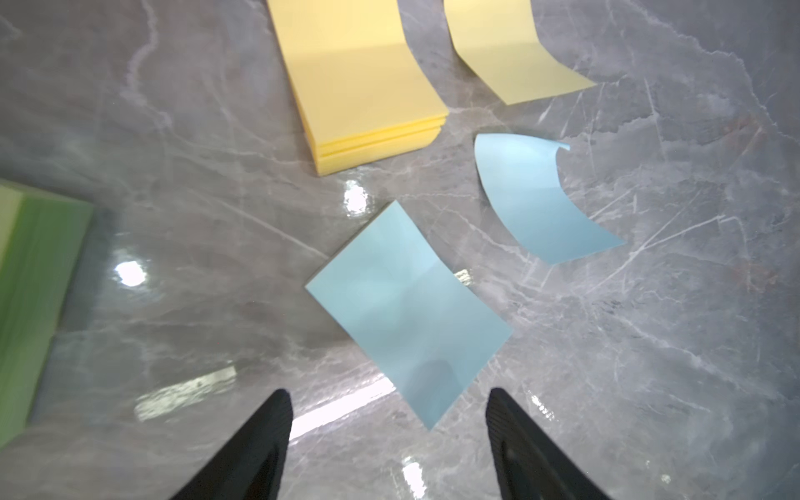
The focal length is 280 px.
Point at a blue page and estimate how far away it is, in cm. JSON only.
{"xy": [415, 318], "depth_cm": 12.6}
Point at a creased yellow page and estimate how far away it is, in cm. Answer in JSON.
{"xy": [493, 28], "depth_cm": 13.9}
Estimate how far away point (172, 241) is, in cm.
10.7
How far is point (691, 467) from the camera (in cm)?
21.2
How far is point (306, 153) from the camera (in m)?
0.119
